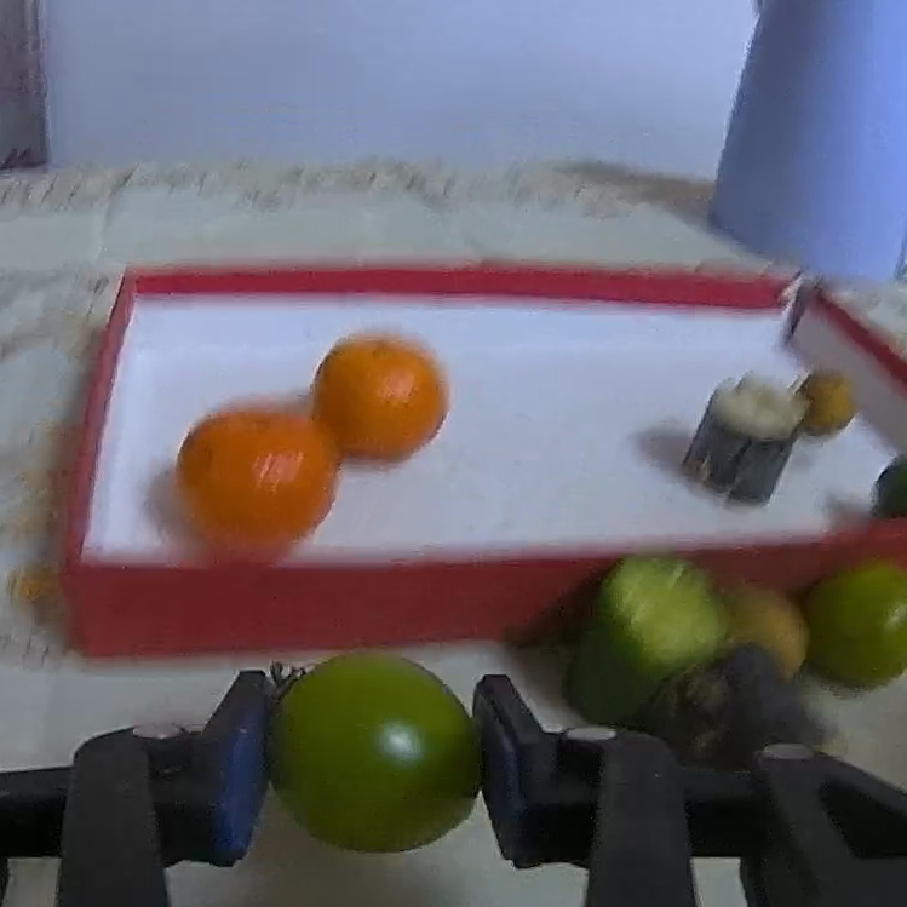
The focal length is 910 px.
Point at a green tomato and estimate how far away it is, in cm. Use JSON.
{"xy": [375, 755], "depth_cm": 12.4}
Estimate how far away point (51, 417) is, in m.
0.31
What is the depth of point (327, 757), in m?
0.13
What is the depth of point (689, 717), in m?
0.18
